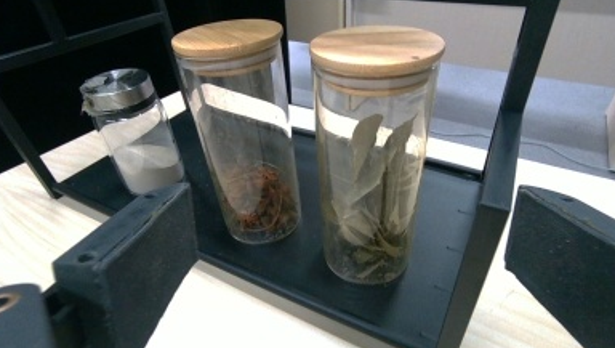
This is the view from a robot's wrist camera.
Estimate the distance between the camera and the surface at (593,23). (Unit: inches) Answer: around 44.0 inches
hey which is further back, the surface at (346,117) or the surface at (234,258) Answer: the surface at (234,258)
What is the distance between the camera and the surface at (492,16)? (Unit: inches) Answer: around 49.7 inches
What's the camera's distance to the surface at (13,45)? (Unit: inches) Answer: around 30.1 inches
Who's farther from the camera here, the surface at (572,111) or the surface at (228,287)? Answer: the surface at (572,111)
Straight-line distance, the surface at (346,117) to the surface at (234,258)? (Unit: inches) Answer: around 6.2 inches
